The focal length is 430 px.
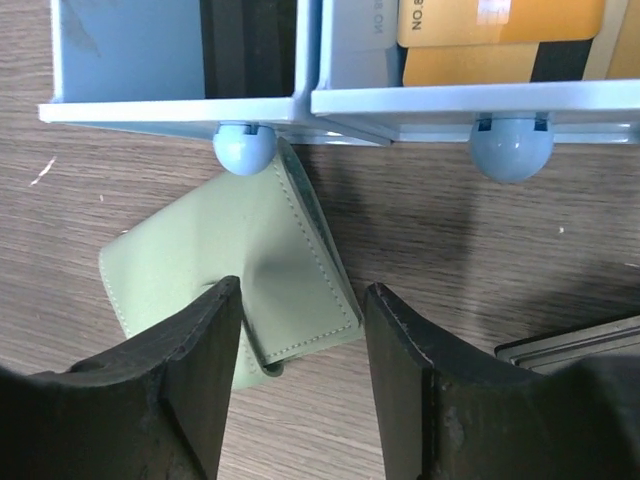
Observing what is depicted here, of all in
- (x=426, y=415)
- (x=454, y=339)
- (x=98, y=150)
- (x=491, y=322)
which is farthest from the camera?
(x=98, y=150)

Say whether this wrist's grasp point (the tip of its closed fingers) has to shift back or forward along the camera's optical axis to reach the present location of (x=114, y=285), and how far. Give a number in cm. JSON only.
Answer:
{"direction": "forward", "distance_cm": 3.5}

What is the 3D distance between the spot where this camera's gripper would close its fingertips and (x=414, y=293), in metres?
0.04

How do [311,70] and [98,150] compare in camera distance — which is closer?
[311,70]

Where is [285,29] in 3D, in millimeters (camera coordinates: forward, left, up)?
(155, 13, 76)

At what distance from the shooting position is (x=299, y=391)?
18.1 cm

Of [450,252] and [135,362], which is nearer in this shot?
[135,362]

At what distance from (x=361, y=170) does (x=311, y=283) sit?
45 millimetres

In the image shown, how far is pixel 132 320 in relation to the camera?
0.18 meters

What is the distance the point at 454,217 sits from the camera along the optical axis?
150mm

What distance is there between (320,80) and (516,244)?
0.308ft

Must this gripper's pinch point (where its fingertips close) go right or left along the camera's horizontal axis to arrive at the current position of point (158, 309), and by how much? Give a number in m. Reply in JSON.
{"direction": "left", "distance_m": 0.060}

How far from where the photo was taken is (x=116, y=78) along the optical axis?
0.12m

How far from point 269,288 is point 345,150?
5.8 centimetres

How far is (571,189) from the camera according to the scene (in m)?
0.14

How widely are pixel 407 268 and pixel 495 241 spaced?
0.03m

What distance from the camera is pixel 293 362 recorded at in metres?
0.18

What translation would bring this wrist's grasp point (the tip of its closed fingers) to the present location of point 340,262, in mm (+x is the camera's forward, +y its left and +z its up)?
(8, -14, 9)

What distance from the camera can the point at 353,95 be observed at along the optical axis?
8.0 cm

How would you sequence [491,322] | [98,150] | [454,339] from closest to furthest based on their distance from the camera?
[454,339] → [491,322] → [98,150]

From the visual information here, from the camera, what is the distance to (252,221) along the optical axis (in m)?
0.16

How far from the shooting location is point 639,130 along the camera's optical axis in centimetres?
12.2

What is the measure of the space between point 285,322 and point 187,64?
98 millimetres

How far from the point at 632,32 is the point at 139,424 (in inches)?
5.79

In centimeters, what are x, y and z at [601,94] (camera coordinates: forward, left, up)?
(6.6, -4.3, 2.2)

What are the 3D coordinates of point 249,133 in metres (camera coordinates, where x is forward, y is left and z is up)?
(0.126, 0.021, 0.031)
